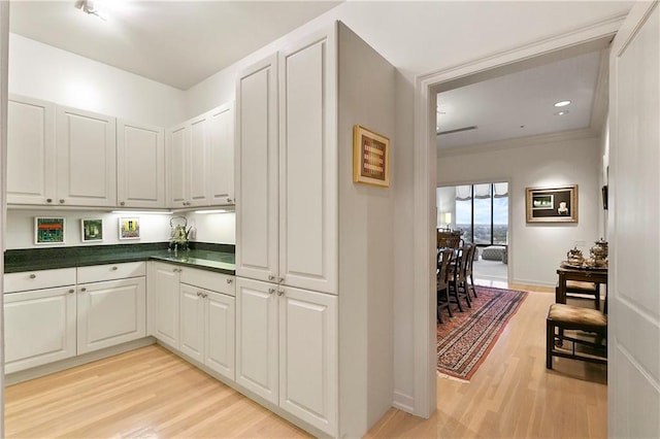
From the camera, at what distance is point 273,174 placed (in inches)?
79.0

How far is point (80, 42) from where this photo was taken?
9.65 feet

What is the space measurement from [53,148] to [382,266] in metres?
2.99

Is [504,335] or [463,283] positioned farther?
[463,283]

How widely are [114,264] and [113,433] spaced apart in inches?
59.5

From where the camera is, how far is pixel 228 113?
9.50 feet

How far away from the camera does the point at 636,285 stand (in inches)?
49.7

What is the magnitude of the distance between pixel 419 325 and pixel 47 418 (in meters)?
2.46

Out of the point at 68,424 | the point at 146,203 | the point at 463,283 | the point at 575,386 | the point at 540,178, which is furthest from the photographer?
the point at 540,178

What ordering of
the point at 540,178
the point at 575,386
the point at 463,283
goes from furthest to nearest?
the point at 540,178, the point at 463,283, the point at 575,386

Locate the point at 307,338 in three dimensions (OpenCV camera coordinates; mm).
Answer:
(-127, 681, 1819)

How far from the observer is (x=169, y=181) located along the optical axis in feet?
11.6

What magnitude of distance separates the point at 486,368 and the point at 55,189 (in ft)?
13.2

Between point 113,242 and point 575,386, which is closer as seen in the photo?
point 575,386

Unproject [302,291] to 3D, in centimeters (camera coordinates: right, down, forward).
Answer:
(-16, 42, 186)

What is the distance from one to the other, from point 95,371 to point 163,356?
0.51m

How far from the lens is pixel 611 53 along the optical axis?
1540 mm

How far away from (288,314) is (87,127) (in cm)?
270

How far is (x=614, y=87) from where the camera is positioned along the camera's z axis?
4.91 ft

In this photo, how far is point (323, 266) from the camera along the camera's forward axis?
1752 mm

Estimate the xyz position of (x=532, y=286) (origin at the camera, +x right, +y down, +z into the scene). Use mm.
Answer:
(3753, 1251, 5895)

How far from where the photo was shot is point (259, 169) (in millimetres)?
2100

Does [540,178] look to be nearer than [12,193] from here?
No
